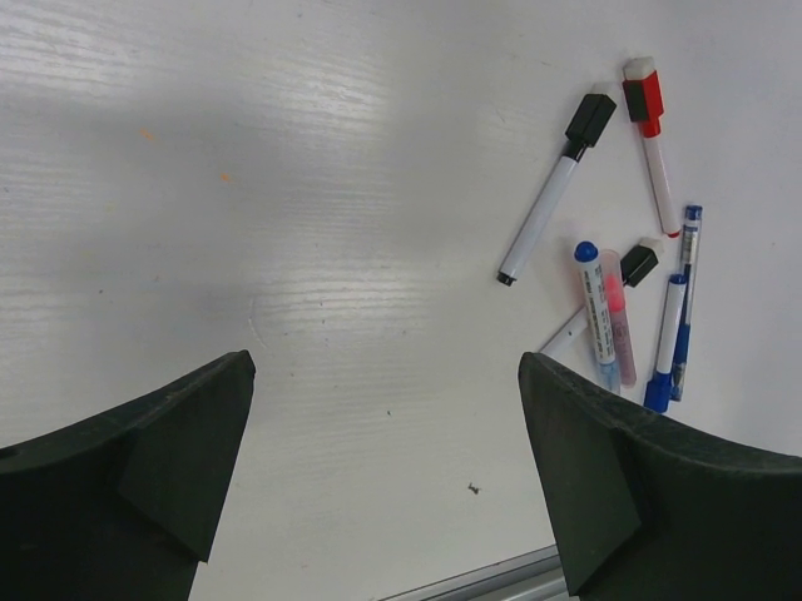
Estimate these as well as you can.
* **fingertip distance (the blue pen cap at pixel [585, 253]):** 144 mm.
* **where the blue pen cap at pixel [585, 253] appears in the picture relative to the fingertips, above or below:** Above.
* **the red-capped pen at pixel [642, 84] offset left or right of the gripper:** Right 126 mm.
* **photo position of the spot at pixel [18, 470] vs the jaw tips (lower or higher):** Lower.
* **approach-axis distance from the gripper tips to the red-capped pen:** 159 mm.
